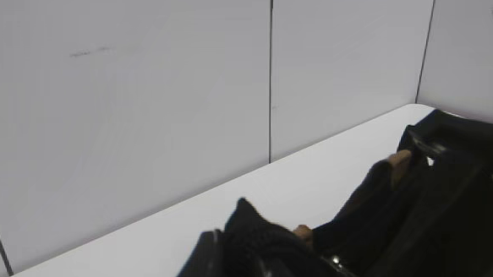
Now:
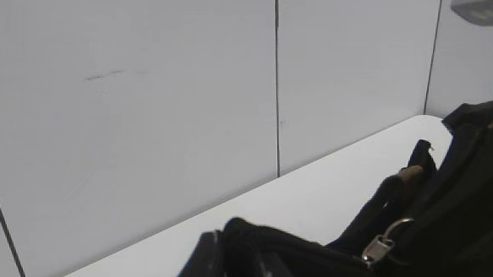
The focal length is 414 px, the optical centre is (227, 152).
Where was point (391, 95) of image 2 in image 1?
[383, 82]
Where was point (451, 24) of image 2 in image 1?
[446, 12]
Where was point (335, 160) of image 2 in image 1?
[326, 147]
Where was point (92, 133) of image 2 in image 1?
[78, 113]
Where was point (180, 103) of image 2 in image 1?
[170, 84]
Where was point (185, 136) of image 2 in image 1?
[175, 119]
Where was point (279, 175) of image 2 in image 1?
[270, 161]
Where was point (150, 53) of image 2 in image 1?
[140, 31]
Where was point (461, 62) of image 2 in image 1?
[454, 50]
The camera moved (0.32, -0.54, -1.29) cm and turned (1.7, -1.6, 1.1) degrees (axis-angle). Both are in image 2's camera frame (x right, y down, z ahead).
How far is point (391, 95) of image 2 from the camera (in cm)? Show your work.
In image 1: (383, 82)
Lens distortion: small
Without the rotation = (383, 82) rotated by (-1.7, 1.6, -1.1) degrees = (394, 91)
Parallax in y = 91 - 95 = -4 px, too small to triangulate
Depth ≈ 82.2 cm
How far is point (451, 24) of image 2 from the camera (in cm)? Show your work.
In image 1: (446, 12)
Lens distortion: small
Without the rotation = (446, 12) rotated by (-1.7, 1.6, -1.1) degrees = (456, 19)
Parallax in x = 456 - 451 = 5 px, too small to triangulate
Depth ≈ 81.1 cm
